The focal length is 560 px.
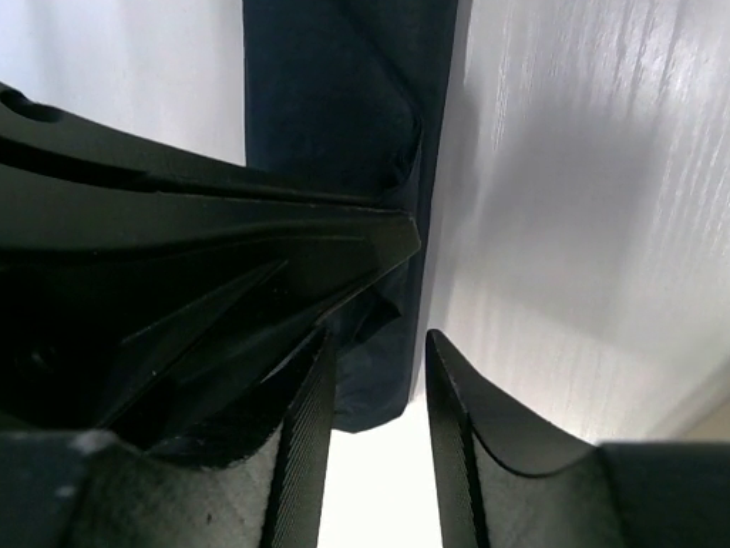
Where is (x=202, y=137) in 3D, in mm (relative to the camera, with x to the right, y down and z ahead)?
(-59, -49, 203)

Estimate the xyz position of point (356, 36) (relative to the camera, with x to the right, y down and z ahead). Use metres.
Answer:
(-0.002, -0.058, 0.136)

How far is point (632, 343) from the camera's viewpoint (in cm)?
14.8

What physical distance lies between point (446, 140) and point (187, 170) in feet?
0.25

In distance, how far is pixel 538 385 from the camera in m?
0.17

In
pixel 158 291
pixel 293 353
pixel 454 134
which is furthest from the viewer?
pixel 454 134

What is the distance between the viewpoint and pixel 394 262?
0.446 ft

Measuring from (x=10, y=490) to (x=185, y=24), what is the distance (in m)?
0.19

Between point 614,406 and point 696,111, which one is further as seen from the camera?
point 614,406

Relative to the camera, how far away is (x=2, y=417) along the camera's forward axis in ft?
0.29

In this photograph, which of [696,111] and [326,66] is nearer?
[696,111]

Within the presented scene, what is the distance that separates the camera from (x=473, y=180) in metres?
0.15

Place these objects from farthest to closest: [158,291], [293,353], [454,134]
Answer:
[454,134] > [293,353] > [158,291]

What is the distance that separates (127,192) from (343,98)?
0.07m

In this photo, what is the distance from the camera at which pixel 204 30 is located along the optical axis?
0.611 feet

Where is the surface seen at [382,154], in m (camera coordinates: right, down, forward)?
(0.004, -0.031, 0.143)

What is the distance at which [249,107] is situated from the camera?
156 mm

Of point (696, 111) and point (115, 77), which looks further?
point (115, 77)

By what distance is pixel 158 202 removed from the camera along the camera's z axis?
0.315 feet

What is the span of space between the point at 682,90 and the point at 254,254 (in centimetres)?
10.1

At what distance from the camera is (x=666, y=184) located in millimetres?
129

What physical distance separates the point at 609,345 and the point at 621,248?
2.8cm

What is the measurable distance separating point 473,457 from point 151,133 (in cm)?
18.9
